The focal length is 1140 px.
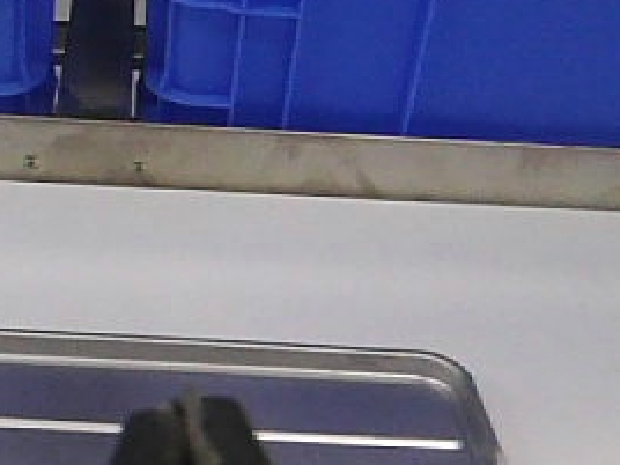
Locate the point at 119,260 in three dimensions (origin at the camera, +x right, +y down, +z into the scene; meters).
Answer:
(-0.089, 0.013, 0.525)

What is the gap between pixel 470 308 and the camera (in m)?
0.528

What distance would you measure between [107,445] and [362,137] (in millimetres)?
253

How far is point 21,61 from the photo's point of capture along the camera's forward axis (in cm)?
56.6

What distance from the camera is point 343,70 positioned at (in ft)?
1.926

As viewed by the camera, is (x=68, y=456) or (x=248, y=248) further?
(x=248, y=248)

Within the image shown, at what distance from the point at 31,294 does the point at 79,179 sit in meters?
0.117

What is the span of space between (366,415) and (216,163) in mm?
200

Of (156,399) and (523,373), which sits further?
(523,373)

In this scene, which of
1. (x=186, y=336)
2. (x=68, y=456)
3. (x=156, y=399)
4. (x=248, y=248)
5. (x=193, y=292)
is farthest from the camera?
(x=248, y=248)

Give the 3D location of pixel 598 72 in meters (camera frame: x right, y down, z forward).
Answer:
(0.144, -0.081, 0.601)

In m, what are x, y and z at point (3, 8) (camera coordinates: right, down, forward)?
(-0.150, -0.110, 0.544)

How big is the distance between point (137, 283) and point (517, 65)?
0.227m

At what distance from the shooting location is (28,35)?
1.847 ft

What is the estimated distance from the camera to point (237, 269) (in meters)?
0.533

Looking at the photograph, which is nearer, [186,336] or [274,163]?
[186,336]

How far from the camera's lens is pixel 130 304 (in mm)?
493

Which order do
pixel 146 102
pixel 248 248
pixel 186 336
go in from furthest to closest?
pixel 146 102
pixel 248 248
pixel 186 336

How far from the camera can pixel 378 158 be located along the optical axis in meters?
0.608

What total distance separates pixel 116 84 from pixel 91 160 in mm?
50

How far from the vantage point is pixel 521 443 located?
1.466ft

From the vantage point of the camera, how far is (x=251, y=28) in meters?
0.566

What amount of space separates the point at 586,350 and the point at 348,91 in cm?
17.8
